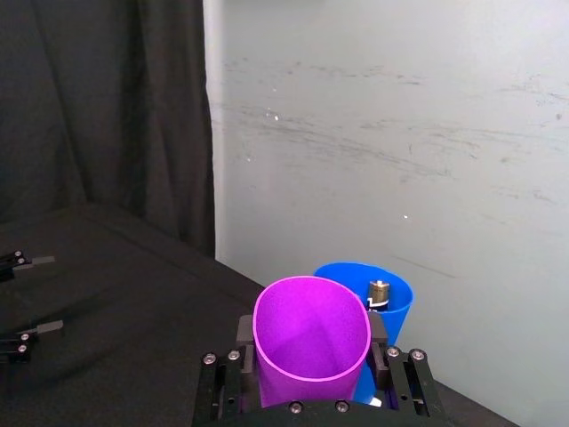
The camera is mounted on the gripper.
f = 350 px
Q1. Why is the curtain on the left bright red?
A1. It isn't red; it's black.

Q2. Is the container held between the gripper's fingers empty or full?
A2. It looks empty.

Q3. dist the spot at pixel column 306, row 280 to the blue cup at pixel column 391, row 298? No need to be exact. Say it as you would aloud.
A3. Ten centimetres.

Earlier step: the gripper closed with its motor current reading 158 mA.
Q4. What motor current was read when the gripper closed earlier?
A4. 158 mA

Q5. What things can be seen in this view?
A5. Purple cup, blue cup, black gripper fingers, another gripper at left, dark curtain, dark table surface, scuffed grey wall

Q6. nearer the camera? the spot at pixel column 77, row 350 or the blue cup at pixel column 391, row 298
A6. The blue cup at pixel column 391, row 298.

